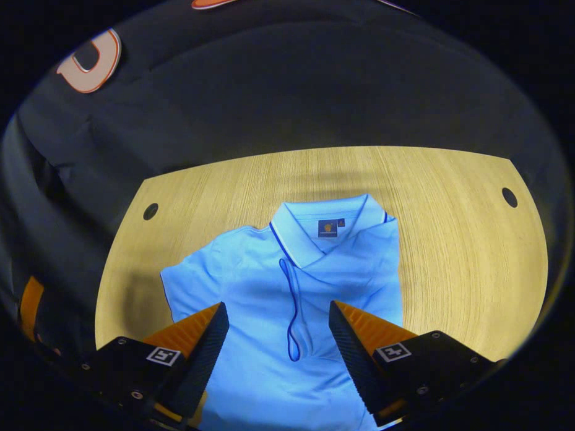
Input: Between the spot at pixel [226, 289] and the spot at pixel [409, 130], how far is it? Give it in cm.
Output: 46.4
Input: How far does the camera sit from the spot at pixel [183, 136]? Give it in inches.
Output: 14.5
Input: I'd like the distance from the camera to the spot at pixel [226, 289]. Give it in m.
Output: 0.270
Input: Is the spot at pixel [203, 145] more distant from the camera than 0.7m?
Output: No.
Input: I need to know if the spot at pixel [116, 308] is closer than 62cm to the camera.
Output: Yes.
